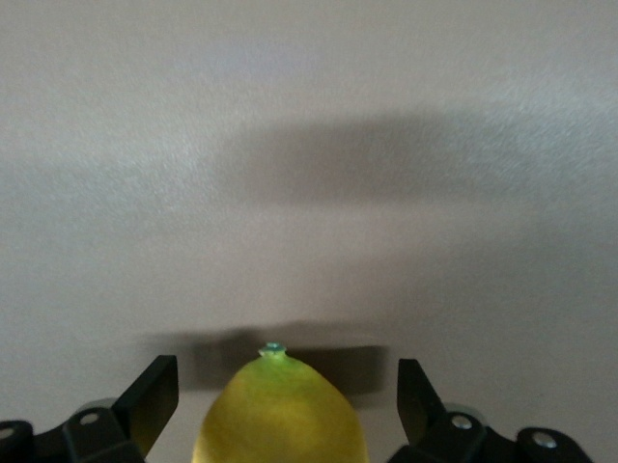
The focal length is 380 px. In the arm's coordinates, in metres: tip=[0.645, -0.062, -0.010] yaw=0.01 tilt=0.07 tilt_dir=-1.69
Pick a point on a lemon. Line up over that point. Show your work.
Lemon: pixel (277, 412)
Spot straight below the gripper: (288, 377)
Error right in the picture ≈ -0.001 m
Error up in the picture ≈ 0.011 m, ignoring height (the point only appears below the landing spot because of the viewpoint)
Picture right, in the arm's axes = (cos(yaw), sin(yaw)) = (cos(0.01), sin(0.01)) = (1.000, 0.010)
Picture up, in the arm's axes = (-sin(yaw), cos(yaw)) = (-0.010, 1.000)
Move = error right × picture right + error up × picture up = -0.001 × (1.000, 0.010) + 0.011 × (-0.010, 1.000) = (-0.001, 0.011) m
Target = tip + move = (0.645, -0.062) + (-0.001, 0.011) = (0.644, -0.051) m
Distance to move = √((-0.001)² + 0.011²) = 0.011 m
Lined up already (within 0.02 m)? 0.011 < 0.02, so yes
